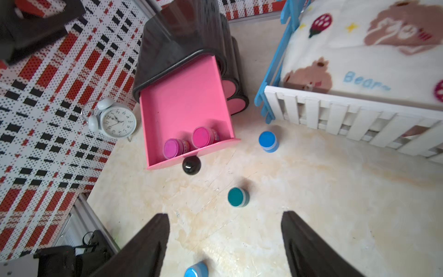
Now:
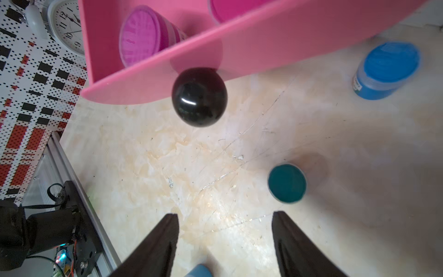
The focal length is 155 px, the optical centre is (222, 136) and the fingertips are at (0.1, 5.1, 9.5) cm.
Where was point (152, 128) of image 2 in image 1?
[164, 180]
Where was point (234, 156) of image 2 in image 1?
[214, 189]
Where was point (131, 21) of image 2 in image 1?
[167, 143]
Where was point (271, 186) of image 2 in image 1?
[230, 200]
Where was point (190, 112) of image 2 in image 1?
[188, 170]
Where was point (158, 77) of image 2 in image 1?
[177, 162]
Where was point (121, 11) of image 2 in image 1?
[159, 134]
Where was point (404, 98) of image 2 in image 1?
[281, 151]
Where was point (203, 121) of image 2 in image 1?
[192, 175]
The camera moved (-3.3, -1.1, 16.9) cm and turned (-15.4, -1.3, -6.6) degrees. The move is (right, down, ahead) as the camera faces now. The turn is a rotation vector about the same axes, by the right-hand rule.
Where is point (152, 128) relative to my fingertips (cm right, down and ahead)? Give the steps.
In image 1: (164, 180)
Lens distortion: small, but non-square pixels can throw off triangulation
Estimated depth ≈ 27.4 cm
Right of the camera ≈ -12.4 cm
Down from the camera ≈ -1.2 cm
From the fingertips = (right, down, depth) − fingertips = (-12.4, -1.2, 27.4) − (0.1, 5.1, 9.5) = (-12.5, -6.3, 17.9) cm
Would closing now pinch that exact spot? no
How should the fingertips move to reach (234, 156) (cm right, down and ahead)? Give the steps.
In image 1: (214, 189)
Lens distortion: small
Corrected for the turn = (214, 189) rotated by (15.4, 1.3, 6.6) degrees = (214, 144)
Shift in x = 214 − 234 = -20 px
Pixels from centre = 214 − 222 = -8 px
Depth = (focal length × move right − pixels from centre × move ahead) / shift = (155 × (-3.3) − (-8) × 16.9) / (-20) = (-511.5 − (-135.2)) / (-20) = -376.3 / (-20) = 18.8 cm
Right of the camera = (x − centre x) × depth / focal length = (234 − 222) × 18.8 / 155 = 1.5 cm
Down from the camera = (y − centre y) × depth / focal length = (156 − 136) × 18.8 / 155 = 2.4 cm
From the fingertips = (right, down, depth) − fingertips = (1.5, 2.4, 18.8) − (0.1, 5.1, 9.5) = (1.4, -2.7, 9.3) cm
Would closing now pinch that exact spot? no
